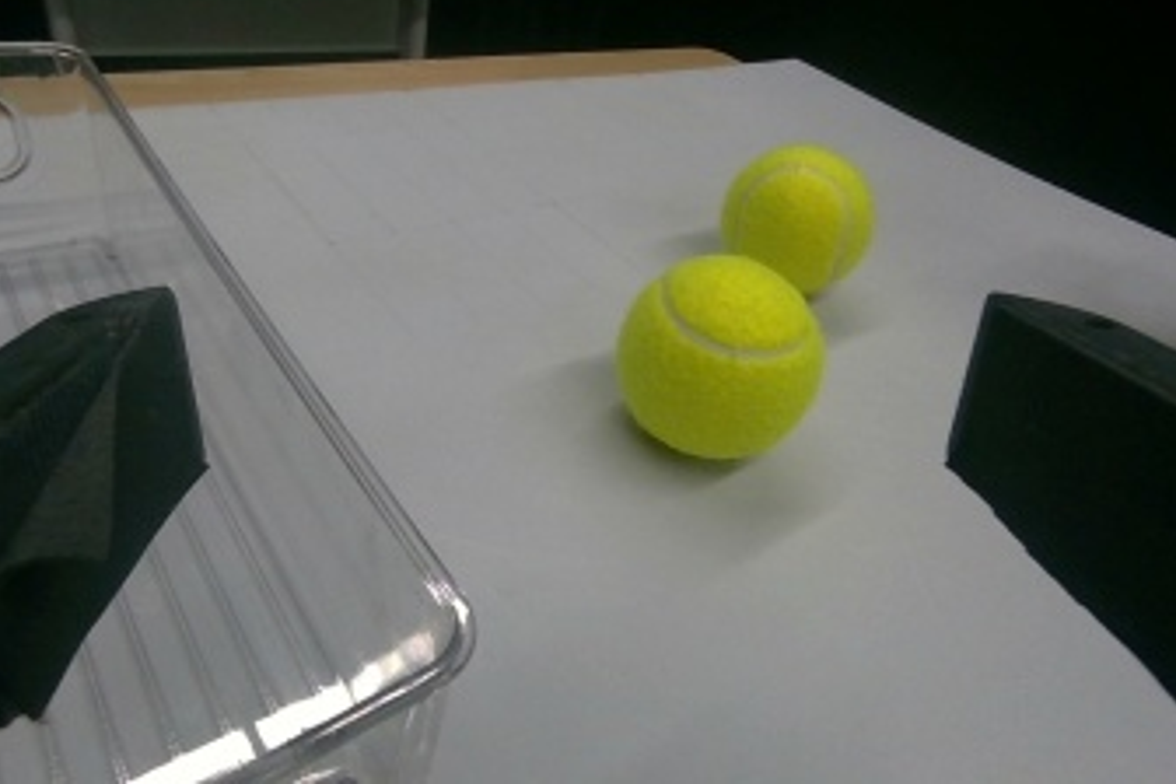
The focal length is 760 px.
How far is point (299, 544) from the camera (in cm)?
20.6
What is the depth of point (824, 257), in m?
0.326
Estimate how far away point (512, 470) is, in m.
0.241
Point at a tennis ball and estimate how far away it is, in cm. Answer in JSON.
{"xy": [722, 355], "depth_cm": 22.4}
